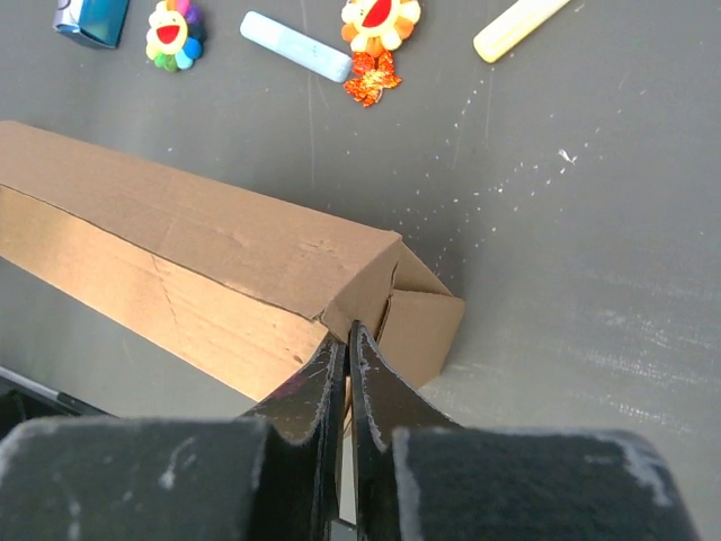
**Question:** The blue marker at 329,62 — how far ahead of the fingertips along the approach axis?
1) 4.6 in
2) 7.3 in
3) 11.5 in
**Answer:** 3)

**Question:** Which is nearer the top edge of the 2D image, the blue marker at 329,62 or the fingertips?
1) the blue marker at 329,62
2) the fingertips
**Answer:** 1)

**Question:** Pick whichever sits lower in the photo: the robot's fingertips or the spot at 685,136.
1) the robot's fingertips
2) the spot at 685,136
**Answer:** 1)

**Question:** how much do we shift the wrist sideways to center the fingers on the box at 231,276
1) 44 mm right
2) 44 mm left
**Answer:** 2)

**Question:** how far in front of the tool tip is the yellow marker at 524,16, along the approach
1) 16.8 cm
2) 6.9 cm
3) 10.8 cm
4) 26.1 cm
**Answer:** 4)

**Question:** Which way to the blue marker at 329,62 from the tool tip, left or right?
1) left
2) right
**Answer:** 1)

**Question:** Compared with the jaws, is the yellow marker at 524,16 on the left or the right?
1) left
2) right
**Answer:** 2)

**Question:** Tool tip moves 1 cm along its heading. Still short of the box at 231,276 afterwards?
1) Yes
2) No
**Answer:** 1)

